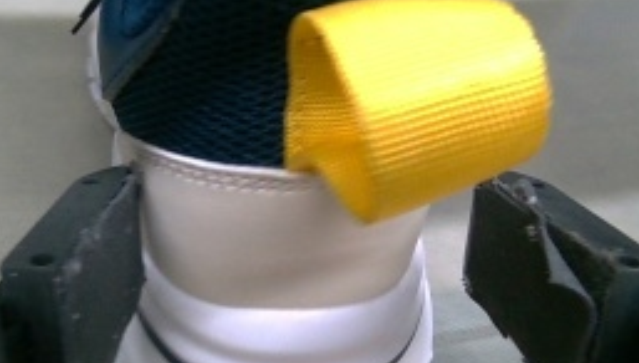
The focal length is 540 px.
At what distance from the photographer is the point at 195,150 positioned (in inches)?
3.21

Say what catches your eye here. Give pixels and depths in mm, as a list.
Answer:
- shoe (269, 252): 86 mm

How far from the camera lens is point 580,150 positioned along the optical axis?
0.709ft

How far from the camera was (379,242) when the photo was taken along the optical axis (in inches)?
3.56

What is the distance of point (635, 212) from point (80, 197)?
18.7cm

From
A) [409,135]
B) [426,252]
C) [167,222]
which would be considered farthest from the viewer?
[426,252]

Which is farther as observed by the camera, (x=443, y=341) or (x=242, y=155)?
(x=443, y=341)

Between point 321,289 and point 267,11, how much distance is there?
4.5cm

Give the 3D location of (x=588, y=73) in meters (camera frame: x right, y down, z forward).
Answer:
(0.119, -0.049, 0.255)

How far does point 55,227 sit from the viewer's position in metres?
0.073

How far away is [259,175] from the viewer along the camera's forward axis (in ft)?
0.265

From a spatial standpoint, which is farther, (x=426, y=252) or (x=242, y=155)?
(x=426, y=252)

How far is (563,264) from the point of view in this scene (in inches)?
3.13

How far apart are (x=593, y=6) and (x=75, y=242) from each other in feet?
1.015

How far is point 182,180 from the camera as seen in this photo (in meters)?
0.084

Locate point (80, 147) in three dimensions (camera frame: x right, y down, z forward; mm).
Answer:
(-79, -11, 170)

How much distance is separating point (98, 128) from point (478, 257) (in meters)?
0.133

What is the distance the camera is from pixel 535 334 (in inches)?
3.33
